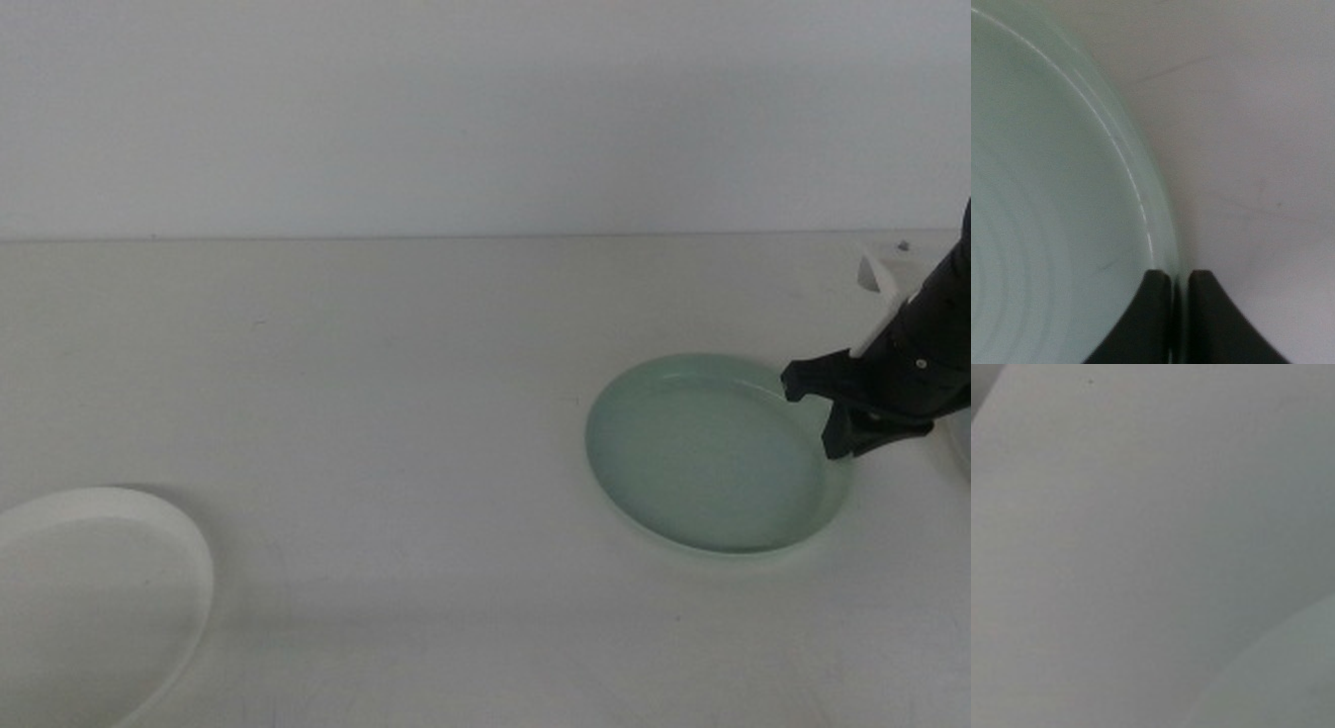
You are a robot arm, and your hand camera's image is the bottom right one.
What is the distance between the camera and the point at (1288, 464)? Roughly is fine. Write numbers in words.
eighteen inches
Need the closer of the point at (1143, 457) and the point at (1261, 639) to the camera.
the point at (1261, 639)
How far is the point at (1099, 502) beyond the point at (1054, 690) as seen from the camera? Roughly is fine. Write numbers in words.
four inches
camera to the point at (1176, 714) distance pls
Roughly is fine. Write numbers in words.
thirteen inches
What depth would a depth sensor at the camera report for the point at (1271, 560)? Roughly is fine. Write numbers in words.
fifteen inches
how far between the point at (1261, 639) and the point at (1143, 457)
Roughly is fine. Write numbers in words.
seven inches
